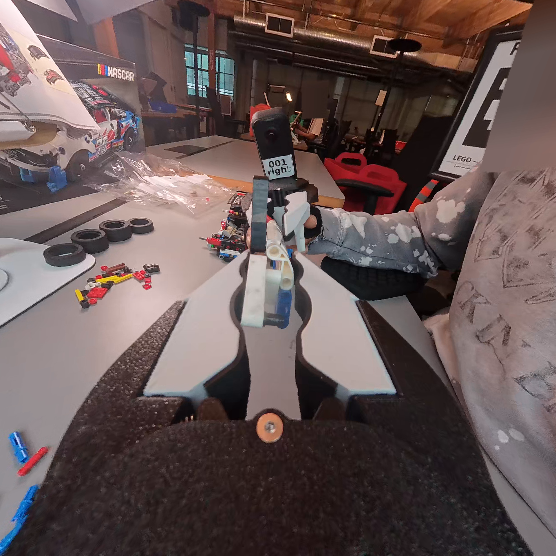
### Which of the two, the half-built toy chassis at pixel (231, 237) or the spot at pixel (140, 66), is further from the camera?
The spot at pixel (140, 66)

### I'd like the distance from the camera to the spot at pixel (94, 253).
355 millimeters

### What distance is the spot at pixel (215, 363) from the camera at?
70 millimeters

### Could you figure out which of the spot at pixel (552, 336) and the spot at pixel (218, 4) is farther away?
The spot at pixel (218, 4)

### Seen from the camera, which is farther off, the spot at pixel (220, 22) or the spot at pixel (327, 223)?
The spot at pixel (220, 22)

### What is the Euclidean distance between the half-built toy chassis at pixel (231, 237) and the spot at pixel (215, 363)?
357 millimeters

